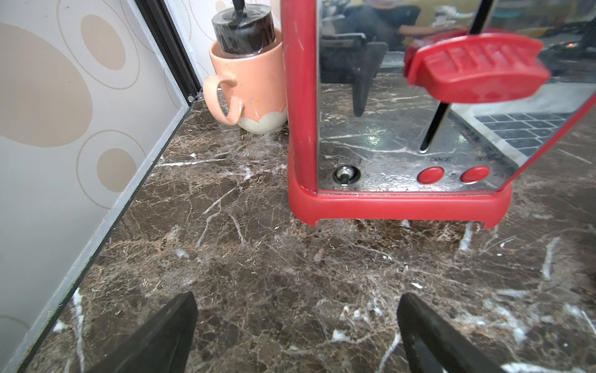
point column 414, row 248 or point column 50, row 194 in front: point column 414, row 248
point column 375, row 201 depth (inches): 6.2
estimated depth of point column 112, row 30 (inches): 11.3
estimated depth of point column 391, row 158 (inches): 5.2
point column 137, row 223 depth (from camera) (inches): 8.6
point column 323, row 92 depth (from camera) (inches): 4.1
